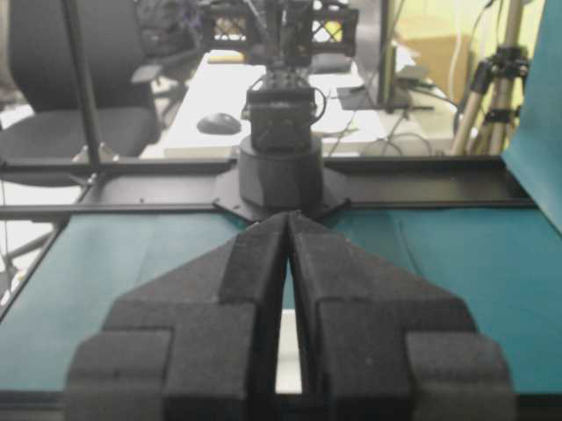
Which is further off, the spot at (449, 46) or the spot at (342, 214)? Answer in a sentence.
From the camera's viewpoint, the farther of the spot at (449, 46) and the spot at (342, 214) is the spot at (449, 46).

the depth at the spot at (466, 20), in meters? Answer in a sentence.
Seen from the camera, the spot at (466, 20) lies at a depth of 2.277 m.

How far off is the spot at (342, 214) from the spot at (532, 207), in meters? Answer in a sentence.
A straight line from the spot at (532, 207) to the spot at (342, 214) would be 0.277 m long.

Compute the norm of the vector from the spot at (449, 46) to the spot at (466, 20). (Unit: meters) Answer in a sentence.
Going straight from the spot at (449, 46) to the spot at (466, 20) covers 0.137 m.

depth from camera for the spot at (203, 171)
(Unit: meters) Answer in a sentence.
The distance between the lens and the spot at (203, 171) is 0.926 m.

Report the point-to-point distance between the spot at (194, 39) and the spot at (130, 229). (Unit: meters) Answer in a sentence.
The vector from the spot at (194, 39) to the spot at (130, 229) has a length of 2.034 m.

